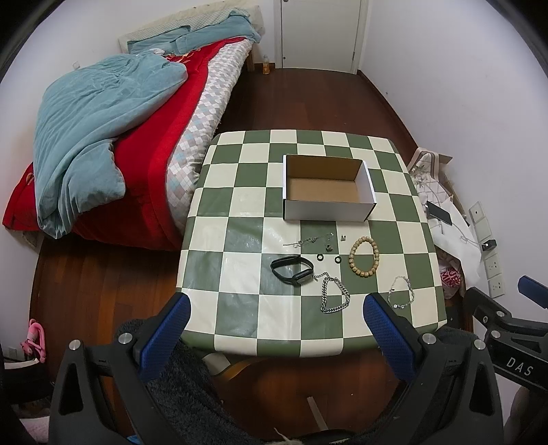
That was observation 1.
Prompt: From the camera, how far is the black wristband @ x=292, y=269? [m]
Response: About 0.370 m

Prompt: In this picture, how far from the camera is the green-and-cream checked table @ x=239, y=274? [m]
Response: About 0.368 m

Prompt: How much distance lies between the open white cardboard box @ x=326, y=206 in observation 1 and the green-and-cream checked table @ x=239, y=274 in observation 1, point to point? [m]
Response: About 0.198 m

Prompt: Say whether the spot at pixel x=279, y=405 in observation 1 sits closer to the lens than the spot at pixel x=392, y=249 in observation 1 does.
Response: No

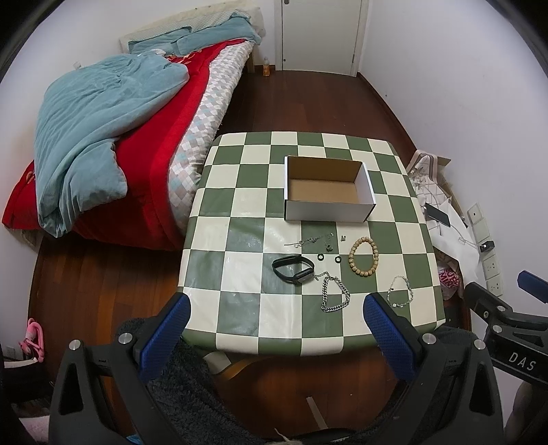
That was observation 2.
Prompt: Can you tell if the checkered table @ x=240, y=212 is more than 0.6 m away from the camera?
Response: No

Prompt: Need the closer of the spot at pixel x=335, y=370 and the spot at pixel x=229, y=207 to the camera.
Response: The spot at pixel x=229, y=207

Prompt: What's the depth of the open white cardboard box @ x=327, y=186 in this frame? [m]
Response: About 0.461 m

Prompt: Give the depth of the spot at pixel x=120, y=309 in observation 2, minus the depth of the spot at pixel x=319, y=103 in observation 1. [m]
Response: -0.656 m

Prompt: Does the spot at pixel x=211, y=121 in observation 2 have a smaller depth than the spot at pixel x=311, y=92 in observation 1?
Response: Yes

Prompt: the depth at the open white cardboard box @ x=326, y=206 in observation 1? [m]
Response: About 0.367 m

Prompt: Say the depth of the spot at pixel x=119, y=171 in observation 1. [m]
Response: About 0.421 m

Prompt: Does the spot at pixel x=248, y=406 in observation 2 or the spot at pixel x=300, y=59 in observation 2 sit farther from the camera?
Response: The spot at pixel x=300, y=59 in observation 2

